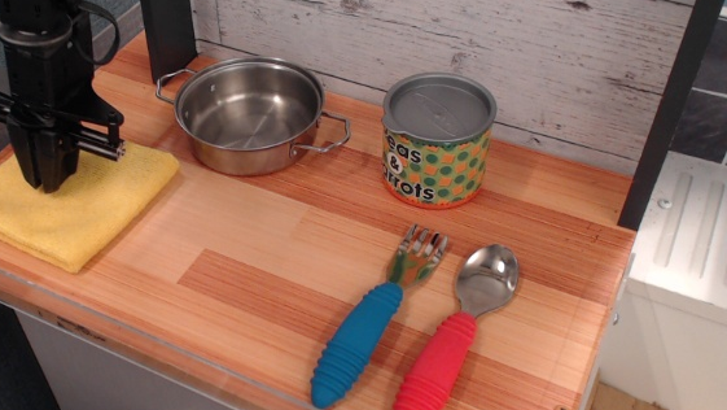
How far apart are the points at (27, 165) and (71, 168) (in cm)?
2.9
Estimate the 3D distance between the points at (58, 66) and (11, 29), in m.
0.03
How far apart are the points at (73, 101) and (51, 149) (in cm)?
3.3
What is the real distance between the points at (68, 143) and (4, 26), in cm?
7.8
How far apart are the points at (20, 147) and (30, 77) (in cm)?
5.4
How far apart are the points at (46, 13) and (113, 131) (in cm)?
7.7
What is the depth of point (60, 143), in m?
0.47
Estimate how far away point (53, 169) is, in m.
0.48
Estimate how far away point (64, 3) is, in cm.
41.9
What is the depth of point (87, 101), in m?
0.46
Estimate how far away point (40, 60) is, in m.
0.43
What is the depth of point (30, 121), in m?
0.47
